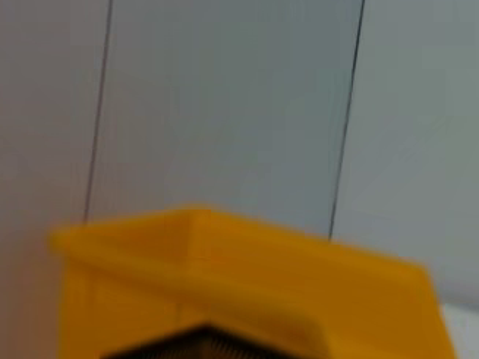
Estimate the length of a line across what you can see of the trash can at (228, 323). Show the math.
True size: about 23.3 cm
Opposite edges: (60, 317), (445, 332)
Size in the image = sqrt((445 - 60)^2 + (332 - 317)^2) = 385 px
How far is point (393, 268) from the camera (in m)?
0.571
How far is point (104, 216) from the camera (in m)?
0.625
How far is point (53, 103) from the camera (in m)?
0.562
